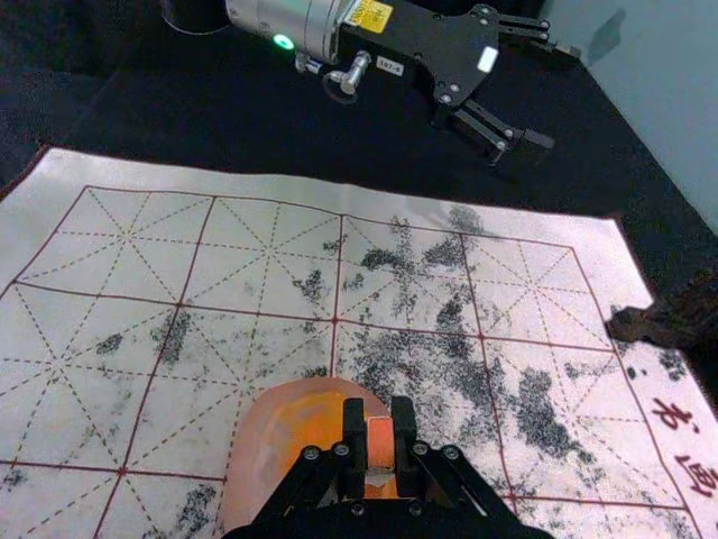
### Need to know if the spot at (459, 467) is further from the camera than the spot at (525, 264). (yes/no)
No

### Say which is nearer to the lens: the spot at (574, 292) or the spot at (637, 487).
The spot at (637, 487)

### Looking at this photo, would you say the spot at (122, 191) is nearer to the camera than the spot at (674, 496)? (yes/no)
No

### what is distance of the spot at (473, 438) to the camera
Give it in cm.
24.8 cm

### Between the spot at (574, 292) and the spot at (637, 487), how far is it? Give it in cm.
13.9 cm

